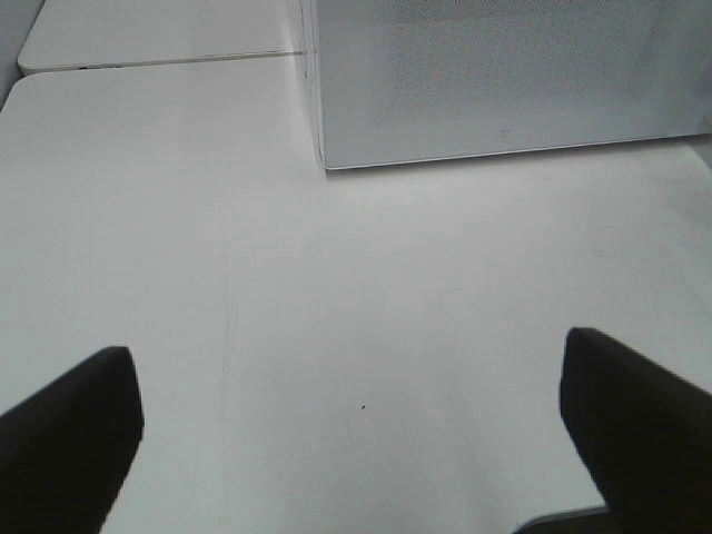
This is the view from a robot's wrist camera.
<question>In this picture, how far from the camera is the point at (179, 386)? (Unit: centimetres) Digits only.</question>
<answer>39.3</answer>
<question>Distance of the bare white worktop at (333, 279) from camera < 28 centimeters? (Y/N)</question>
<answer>N.</answer>
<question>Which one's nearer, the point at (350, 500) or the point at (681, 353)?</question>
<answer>point at (350, 500)</answer>
